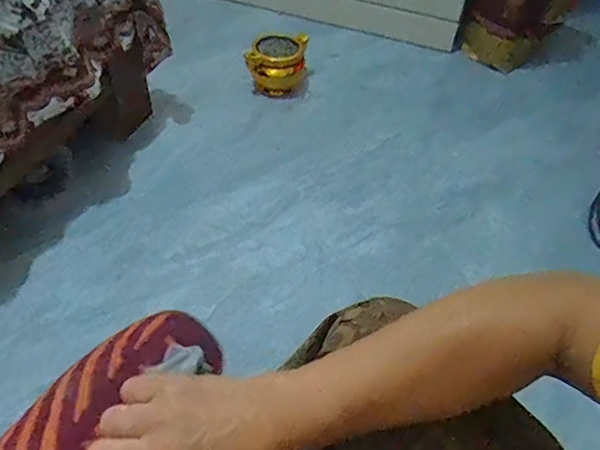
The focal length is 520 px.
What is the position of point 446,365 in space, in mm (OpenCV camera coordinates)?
(91, 87, 320)

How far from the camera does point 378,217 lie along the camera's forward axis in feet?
3.510

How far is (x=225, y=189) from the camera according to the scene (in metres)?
1.191

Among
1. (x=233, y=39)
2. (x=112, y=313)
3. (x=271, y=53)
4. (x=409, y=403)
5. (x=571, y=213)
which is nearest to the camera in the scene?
(x=409, y=403)

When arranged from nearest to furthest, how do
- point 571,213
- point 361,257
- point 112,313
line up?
point 112,313, point 361,257, point 571,213

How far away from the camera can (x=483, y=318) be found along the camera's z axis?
31.7 cm

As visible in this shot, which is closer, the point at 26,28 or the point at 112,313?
the point at 26,28

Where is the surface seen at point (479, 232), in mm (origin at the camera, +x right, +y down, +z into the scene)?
(368, 16, 1064)

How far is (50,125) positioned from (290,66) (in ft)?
2.093

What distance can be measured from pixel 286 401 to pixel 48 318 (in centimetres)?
72.8

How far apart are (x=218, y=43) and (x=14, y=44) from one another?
91.0 centimetres

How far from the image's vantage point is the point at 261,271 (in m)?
0.987

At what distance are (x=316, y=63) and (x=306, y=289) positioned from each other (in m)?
0.864

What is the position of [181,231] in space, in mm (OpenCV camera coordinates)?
(-238, 13, 1039)

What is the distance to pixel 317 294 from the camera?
979 mm

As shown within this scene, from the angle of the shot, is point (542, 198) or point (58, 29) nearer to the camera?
point (58, 29)

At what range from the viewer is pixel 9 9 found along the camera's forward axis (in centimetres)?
79.4

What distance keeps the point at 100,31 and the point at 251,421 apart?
90.6cm

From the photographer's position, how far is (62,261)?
969 millimetres

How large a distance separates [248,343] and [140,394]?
0.558 metres

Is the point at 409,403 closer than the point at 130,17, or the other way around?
the point at 409,403

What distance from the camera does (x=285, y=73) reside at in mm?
1389

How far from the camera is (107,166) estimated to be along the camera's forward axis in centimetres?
108.6
